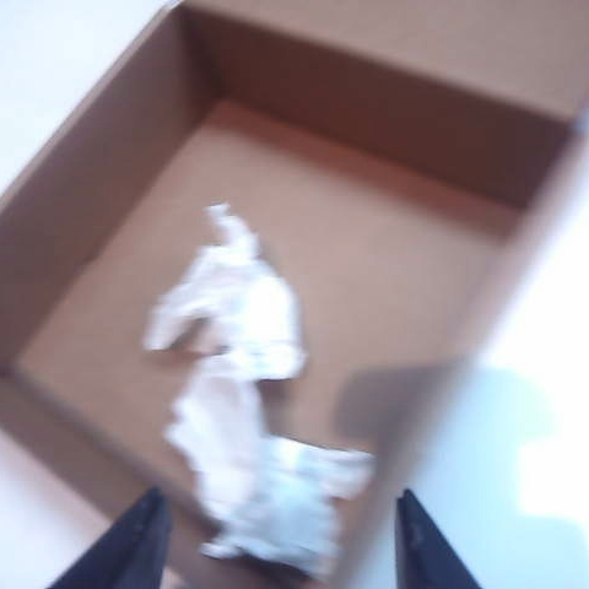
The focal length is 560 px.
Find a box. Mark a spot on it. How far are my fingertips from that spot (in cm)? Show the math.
Where the fingertips would meet: pixel (283, 510), depth ~ 9.6 cm
Box: pixel (384, 138), depth ~ 25.4 cm
Ahead = object depth - fingertip depth = 25.4 - 9.6 = 15.8 cm
Right of the fingertips ~ 3.1 cm
Down from the fingertips ~ -10.8 cm
Total distance = sqrt(ahead**2 + right**2 + down**2) = sqrt(15.8**2 + 3.1**2 + (-10.8)**2) = 19.4 cm
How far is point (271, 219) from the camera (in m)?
0.272
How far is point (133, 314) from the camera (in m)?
0.269
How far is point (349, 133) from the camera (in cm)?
26.6
